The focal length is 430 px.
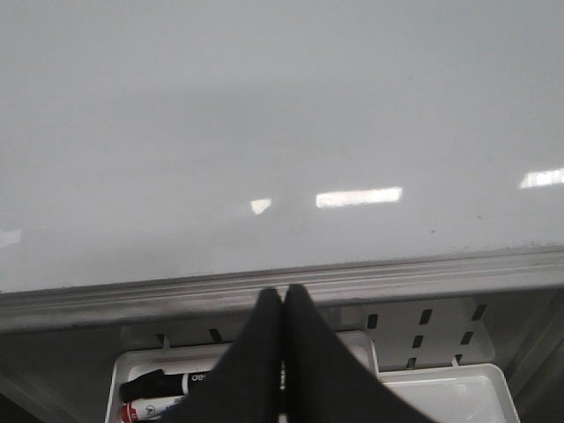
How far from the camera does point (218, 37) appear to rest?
200mm

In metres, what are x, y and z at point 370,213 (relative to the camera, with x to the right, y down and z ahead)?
(0.040, 0.005, 0.201)

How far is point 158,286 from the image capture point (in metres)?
0.204

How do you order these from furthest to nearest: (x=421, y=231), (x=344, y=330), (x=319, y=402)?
(x=344, y=330)
(x=421, y=231)
(x=319, y=402)

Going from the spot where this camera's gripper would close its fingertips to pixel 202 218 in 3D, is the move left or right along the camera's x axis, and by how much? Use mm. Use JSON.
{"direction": "left", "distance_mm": 40}

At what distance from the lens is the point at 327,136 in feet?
0.665

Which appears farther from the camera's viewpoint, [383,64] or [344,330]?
[344,330]

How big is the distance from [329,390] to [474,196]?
0.156 metres

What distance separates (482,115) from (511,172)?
1.16 inches

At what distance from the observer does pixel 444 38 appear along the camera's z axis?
20.2cm

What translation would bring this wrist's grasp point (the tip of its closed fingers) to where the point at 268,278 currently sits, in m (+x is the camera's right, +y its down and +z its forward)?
(-0.009, 0.004, 0.084)

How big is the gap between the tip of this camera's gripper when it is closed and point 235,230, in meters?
0.091

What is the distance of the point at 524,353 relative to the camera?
35.9 centimetres

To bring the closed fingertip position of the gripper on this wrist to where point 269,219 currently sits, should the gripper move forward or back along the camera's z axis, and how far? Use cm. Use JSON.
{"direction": "forward", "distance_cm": 8.6}

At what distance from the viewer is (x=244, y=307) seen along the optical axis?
0.201 m

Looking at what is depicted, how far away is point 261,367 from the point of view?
76 millimetres

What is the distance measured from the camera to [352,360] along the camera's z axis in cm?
7.8

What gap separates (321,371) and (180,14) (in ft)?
0.586

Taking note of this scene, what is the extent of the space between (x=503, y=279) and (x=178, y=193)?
154mm

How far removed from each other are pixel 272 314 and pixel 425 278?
12.2 centimetres

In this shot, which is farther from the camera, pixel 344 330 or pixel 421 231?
pixel 344 330

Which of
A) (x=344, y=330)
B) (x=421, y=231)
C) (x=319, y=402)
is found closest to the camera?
(x=319, y=402)

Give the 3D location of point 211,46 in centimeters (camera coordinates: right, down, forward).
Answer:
(-3.4, -7.2, 20.0)

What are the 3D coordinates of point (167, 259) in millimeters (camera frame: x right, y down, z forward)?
(-56, 27, 204)

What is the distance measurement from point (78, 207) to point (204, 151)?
0.215 ft

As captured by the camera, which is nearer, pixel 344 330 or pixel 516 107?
pixel 516 107

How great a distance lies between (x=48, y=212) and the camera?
0.207 m
